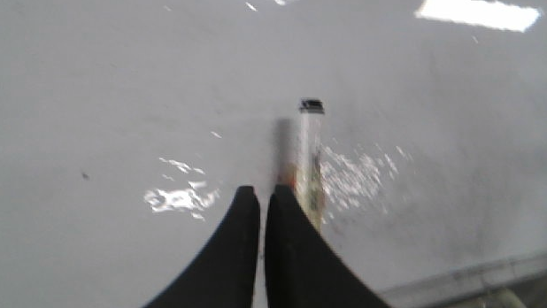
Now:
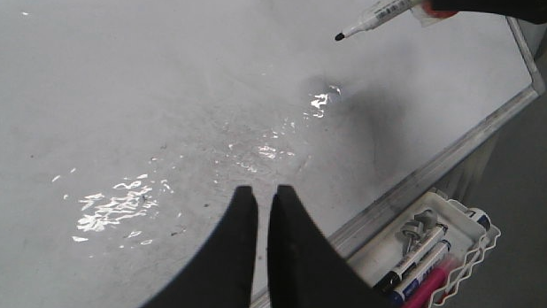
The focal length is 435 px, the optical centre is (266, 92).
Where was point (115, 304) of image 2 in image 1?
hidden
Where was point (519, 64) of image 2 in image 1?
out of view
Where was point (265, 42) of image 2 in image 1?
[415, 88]
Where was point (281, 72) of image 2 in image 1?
[420, 118]
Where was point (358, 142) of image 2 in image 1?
[470, 211]
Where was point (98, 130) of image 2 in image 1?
[269, 109]
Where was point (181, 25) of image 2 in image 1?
[353, 49]
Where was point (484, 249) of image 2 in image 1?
out of view
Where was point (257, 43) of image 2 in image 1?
[407, 86]
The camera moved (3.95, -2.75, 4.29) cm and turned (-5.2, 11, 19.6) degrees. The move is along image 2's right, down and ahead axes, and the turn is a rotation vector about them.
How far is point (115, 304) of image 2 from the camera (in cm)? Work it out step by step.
In image 1: hidden, so can't triangulate
Depth by eye ≈ 22.7 cm
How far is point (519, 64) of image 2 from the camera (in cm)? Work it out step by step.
In image 1: out of view, so can't triangulate
Depth by eye ≈ 57.6 cm
